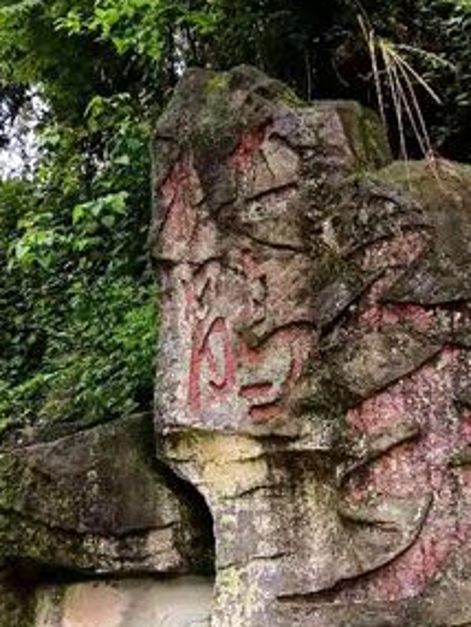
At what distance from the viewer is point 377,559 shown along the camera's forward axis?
3.81 metres

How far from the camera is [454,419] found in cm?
379

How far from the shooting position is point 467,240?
388cm

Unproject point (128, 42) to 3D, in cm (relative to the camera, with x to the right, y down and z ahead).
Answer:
(-69, -176, 616)

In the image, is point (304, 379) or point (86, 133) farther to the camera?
point (86, 133)

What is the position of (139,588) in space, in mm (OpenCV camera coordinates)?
(-442, 1276, 4624)

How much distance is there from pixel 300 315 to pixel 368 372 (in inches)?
15.3

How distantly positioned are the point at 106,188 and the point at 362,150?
252 cm

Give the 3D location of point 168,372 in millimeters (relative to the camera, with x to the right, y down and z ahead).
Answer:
(-295, 258, 4321)

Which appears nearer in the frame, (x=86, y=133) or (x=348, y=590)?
(x=348, y=590)

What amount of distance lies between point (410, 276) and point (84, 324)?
3163 mm

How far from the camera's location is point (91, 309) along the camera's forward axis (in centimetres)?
656

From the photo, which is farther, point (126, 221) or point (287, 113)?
point (126, 221)

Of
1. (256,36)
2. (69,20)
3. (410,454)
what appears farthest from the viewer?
(69,20)

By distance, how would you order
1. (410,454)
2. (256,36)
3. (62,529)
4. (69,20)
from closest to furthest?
(410,454) < (62,529) < (256,36) < (69,20)

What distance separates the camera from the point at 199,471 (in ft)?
14.0

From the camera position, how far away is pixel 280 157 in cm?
422

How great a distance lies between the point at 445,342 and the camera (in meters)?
3.82

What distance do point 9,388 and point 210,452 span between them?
2970 mm

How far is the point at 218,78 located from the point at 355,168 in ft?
2.83

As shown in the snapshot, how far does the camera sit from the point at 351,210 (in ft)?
13.3

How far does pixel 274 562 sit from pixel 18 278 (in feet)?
14.7

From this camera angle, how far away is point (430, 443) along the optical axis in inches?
150
